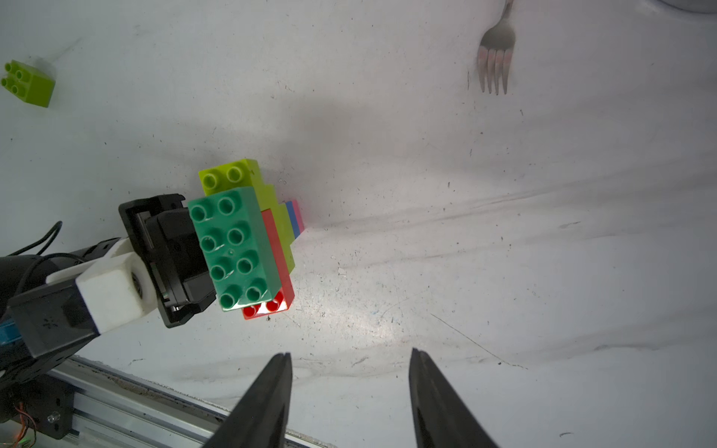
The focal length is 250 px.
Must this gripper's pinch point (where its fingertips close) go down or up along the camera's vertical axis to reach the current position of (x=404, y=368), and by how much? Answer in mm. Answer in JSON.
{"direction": "down", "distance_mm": 88}

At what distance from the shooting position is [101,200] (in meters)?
0.296

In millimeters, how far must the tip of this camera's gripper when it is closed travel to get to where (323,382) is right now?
211

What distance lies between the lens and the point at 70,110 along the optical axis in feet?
0.955

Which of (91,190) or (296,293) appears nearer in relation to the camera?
(296,293)

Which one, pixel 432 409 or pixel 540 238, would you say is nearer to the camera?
pixel 432 409

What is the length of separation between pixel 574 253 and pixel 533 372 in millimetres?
111

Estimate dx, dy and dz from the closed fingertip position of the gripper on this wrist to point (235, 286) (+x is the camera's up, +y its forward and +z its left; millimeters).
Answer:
(17, 51, 66)

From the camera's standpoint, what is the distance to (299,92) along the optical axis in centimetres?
24.8

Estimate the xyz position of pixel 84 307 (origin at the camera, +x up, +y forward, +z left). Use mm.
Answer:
(-42, 135, 142)

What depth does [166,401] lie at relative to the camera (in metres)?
0.309

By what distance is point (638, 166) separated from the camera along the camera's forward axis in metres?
0.210

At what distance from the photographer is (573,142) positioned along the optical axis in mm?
216

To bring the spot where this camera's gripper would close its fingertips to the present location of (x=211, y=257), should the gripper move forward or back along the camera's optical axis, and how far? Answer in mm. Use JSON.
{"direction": "forward", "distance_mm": 52}

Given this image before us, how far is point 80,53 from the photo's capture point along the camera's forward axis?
0.282 metres

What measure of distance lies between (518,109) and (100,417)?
58.3 cm

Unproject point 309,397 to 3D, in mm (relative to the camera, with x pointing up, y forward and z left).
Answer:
(-178, 278, 43)

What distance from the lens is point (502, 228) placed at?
0.757ft

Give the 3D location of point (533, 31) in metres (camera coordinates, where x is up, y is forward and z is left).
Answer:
(0.152, 0.213, -0.157)

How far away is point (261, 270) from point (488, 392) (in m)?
0.250

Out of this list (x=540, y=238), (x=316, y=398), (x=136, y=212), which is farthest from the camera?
(x=316, y=398)

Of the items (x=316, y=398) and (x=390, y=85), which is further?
(x=316, y=398)

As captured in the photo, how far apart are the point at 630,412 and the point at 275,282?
33.6cm

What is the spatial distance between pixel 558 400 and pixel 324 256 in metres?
0.257

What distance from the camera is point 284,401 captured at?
3.51 inches

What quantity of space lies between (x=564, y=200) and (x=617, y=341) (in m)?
0.128

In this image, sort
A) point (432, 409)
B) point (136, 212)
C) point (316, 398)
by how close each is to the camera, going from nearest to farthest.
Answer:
1. point (432, 409)
2. point (136, 212)
3. point (316, 398)
